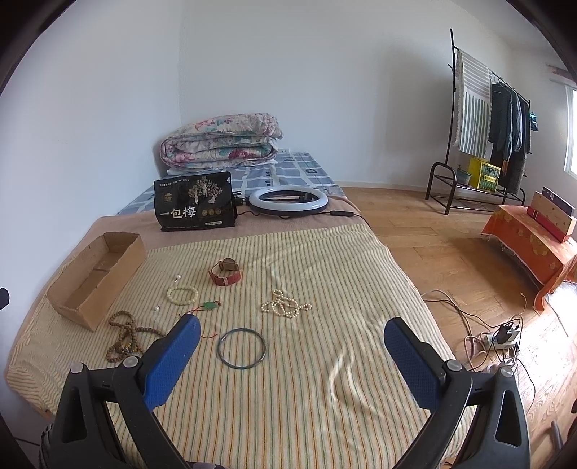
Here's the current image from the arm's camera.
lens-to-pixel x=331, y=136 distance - 1597 millimeters
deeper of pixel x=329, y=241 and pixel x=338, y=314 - Pixel x=329, y=241
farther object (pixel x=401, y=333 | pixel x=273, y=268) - Pixel x=273, y=268
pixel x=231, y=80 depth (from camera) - 1270 millimeters
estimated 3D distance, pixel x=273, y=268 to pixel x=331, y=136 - 1547 millimeters
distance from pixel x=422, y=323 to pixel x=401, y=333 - 302 millimeters
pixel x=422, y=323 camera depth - 316 millimeters
